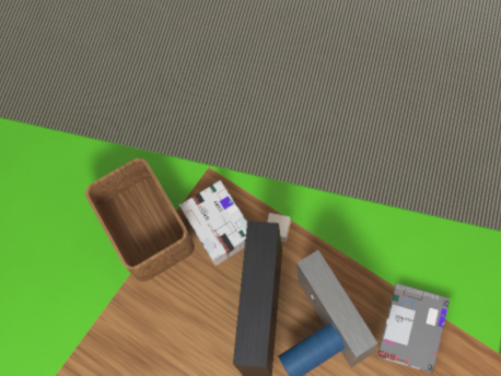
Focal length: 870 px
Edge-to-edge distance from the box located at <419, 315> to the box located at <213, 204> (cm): 16.7
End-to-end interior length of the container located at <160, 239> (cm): 10.4
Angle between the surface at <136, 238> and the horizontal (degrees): 0
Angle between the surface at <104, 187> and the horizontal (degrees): 90
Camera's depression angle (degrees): 73
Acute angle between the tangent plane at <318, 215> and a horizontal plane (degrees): 0
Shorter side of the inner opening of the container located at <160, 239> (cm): 6.9
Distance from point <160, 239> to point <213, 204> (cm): 7.7
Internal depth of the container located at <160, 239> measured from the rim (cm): 6.4
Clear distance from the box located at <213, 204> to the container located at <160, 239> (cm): 0.6
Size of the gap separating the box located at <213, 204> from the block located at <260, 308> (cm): 0.7
